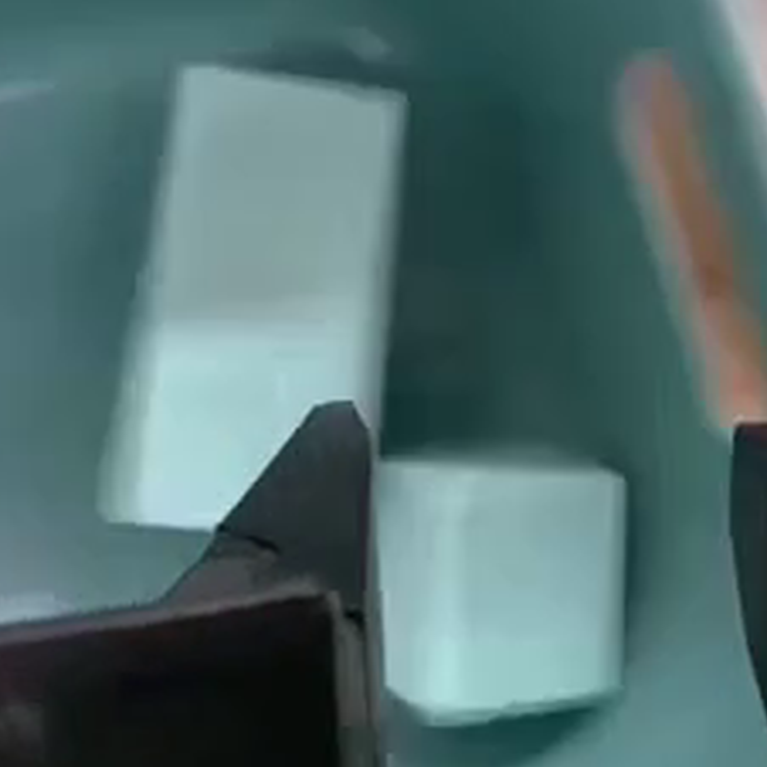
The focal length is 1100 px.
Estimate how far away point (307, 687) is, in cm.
4.1
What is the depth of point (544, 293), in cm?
17.5
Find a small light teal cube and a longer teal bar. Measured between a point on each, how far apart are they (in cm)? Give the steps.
Small light teal cube: at (500, 585), depth ≈ 14.6 cm
Longer teal bar: at (256, 296), depth ≈ 14.5 cm
Difference in the image plane ≈ 5.0 cm
Depth difference = 14.6 - 14.5 = 0.1 cm
Straight-line distance = sqrt(difference in the image plane^2 + depth difference^2) = sqrt(5.0^2 + 0.1^2) = 5.0 cm
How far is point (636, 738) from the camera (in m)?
0.146
